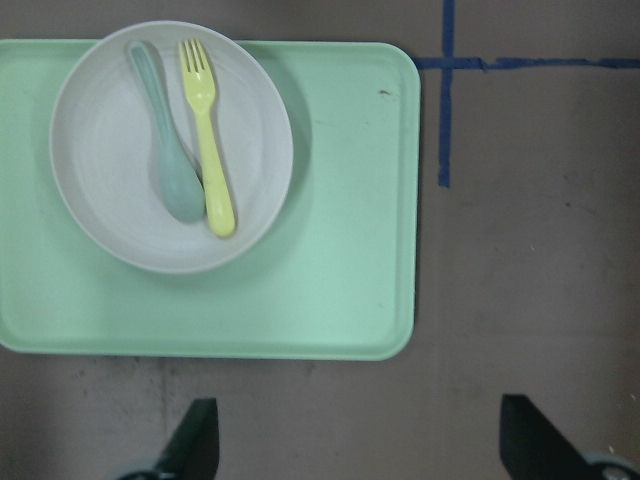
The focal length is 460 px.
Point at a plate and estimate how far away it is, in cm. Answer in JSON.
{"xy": [103, 145], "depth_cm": 39.5}
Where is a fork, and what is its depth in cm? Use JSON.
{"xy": [198, 82], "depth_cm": 38.0}
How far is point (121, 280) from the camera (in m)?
0.407
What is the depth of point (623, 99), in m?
0.394
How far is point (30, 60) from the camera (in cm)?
38.8
